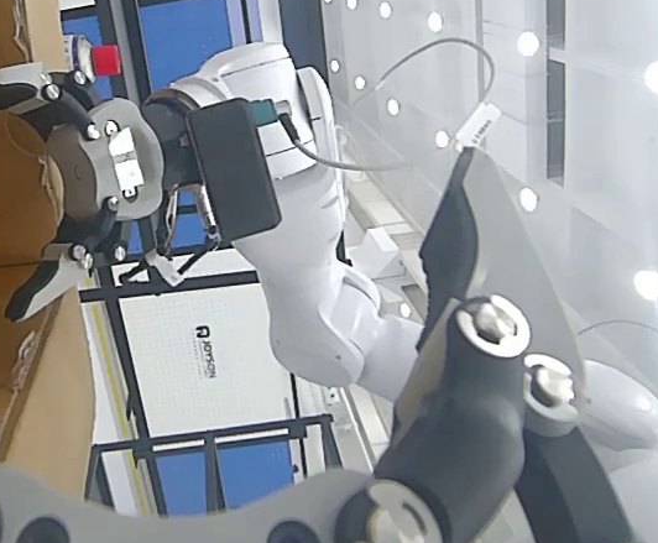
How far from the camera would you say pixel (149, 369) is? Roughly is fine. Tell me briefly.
Estimated at 353 centimeters.
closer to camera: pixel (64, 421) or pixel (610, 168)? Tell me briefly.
pixel (64, 421)
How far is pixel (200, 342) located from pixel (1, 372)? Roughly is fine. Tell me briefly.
326 centimeters or so.
